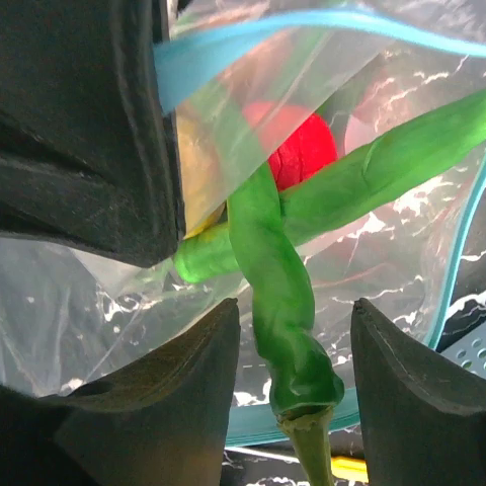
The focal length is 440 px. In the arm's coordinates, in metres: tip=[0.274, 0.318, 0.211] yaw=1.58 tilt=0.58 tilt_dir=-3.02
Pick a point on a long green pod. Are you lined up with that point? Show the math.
Long green pod: pixel (422, 147)
Spot straight below the gripper: (293, 303)
Error right in the image ≈ 0.039 m
Error up in the image ≈ 0.052 m
Image right, in the arm's axes = (cos(yaw), sin(yaw)) = (cos(1.58), sin(1.58)) = (-0.009, 1.000)
Image up, in the arm's axes = (-sin(yaw), cos(yaw)) = (-1.000, -0.009)
Move = error right × image right + error up × image up = 0.039 × (-0.009, 1.000) + 0.052 × (-1.000, -0.009) = (-0.052, 0.039) m
Target = tip + move = (0.274, 0.318) + (-0.052, 0.039) = (0.222, 0.357) m
Distance to move = √((-0.052)² + 0.039²) = 0.065 m
Lined up (within 0.02 m)? 0.065 ≥ 0.02, so no
